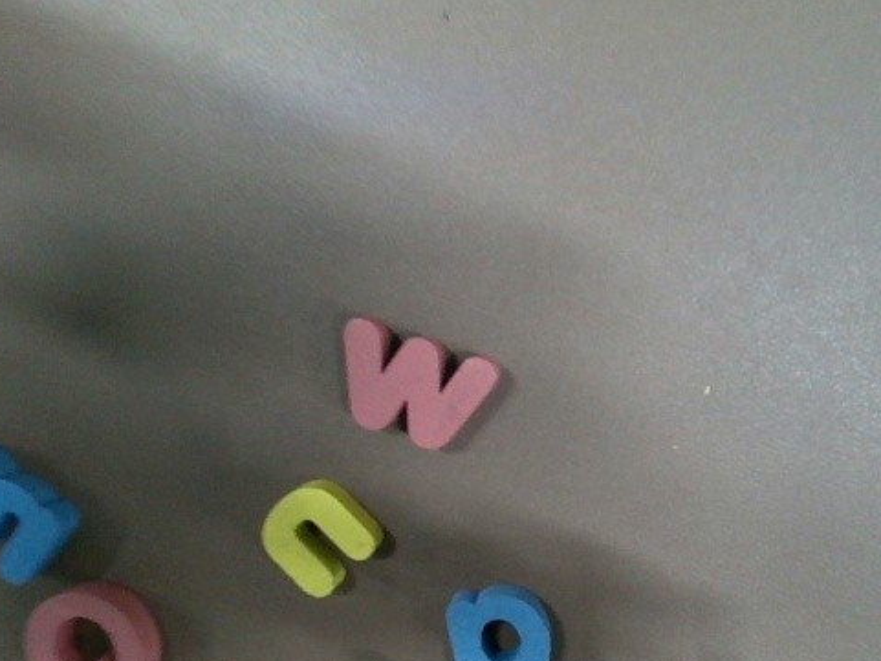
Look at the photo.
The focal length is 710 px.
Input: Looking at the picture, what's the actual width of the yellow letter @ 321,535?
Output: about 2.5 centimeters
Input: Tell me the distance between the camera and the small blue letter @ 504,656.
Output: about 17.4 centimeters
